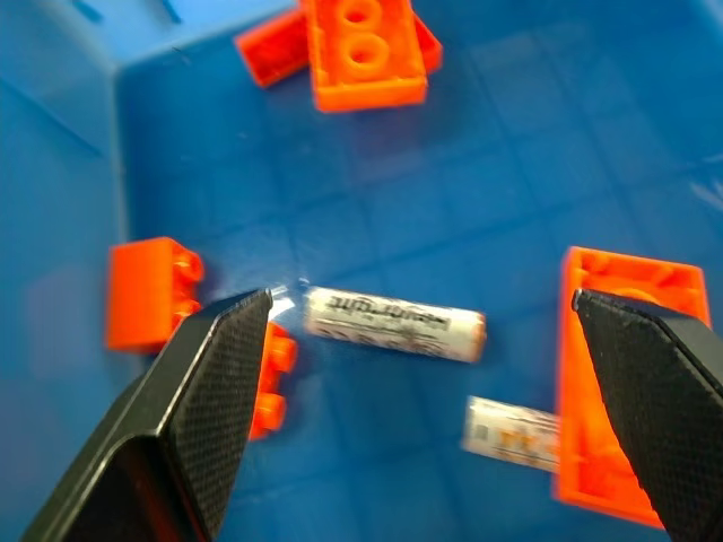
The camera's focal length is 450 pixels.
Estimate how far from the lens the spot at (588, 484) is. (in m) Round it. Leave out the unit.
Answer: 0.11
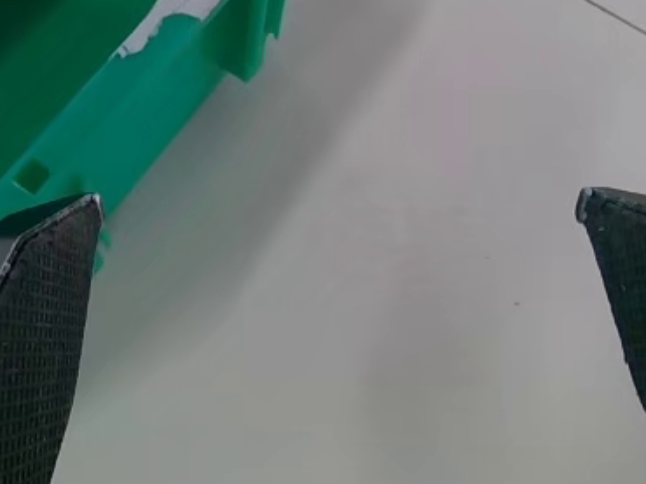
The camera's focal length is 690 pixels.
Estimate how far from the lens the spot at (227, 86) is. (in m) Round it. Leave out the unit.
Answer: 0.24
